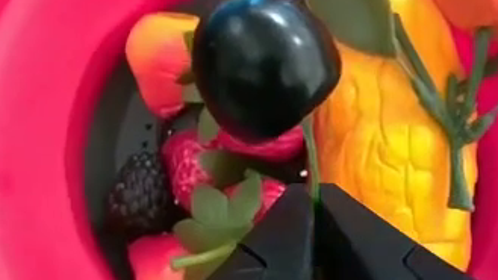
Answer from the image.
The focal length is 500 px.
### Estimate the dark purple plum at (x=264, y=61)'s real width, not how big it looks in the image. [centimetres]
2.6 cm.

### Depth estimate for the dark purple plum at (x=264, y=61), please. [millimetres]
86 mm.

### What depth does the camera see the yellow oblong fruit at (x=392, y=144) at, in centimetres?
12.9 cm.

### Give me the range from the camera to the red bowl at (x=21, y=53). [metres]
0.136 m.

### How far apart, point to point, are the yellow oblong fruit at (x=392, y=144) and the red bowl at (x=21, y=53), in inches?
4.1 in.

